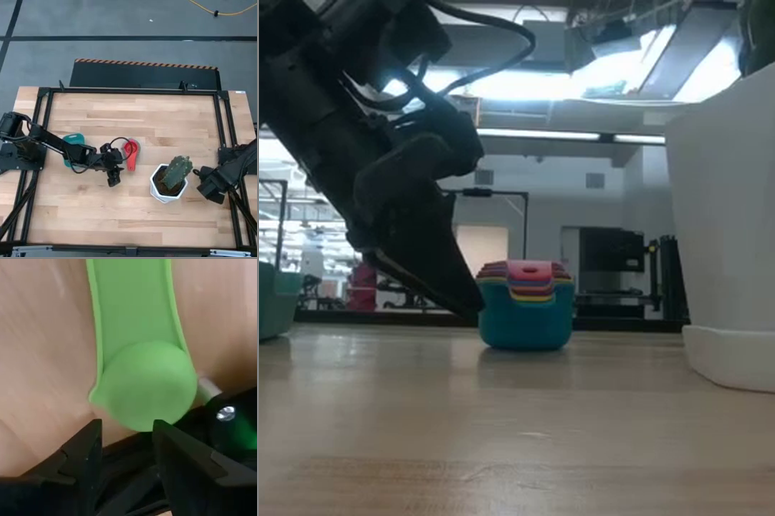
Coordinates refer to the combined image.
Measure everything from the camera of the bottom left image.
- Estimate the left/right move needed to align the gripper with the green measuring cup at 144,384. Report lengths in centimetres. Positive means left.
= -0.9
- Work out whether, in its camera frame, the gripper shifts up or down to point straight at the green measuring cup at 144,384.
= up
